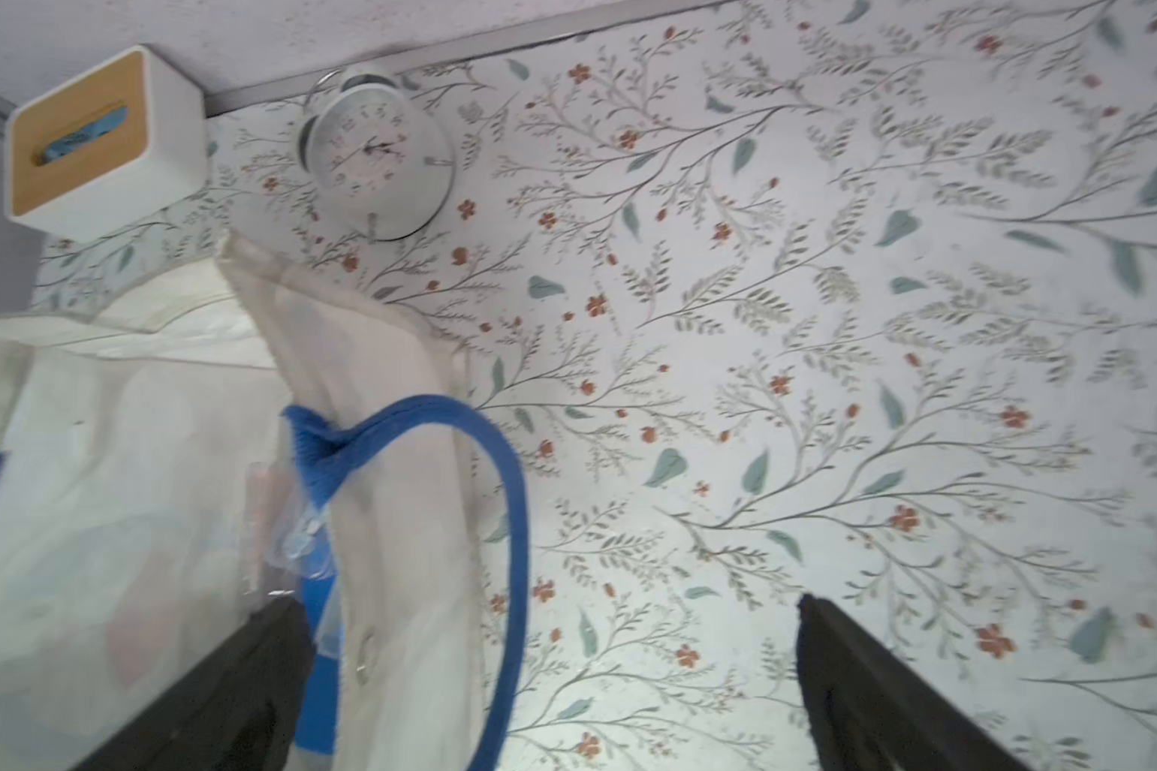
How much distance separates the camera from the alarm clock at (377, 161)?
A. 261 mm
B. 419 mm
B
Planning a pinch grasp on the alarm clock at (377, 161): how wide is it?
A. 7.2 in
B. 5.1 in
B
